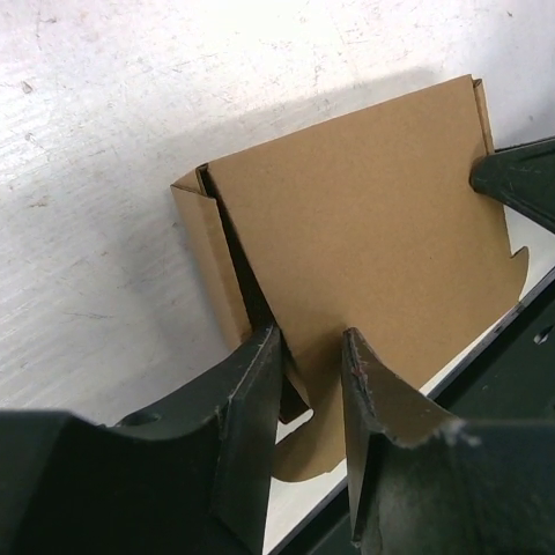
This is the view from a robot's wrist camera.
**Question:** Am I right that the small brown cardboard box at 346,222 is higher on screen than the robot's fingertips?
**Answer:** yes

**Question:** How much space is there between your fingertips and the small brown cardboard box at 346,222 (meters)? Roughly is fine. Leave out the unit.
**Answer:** 0.04

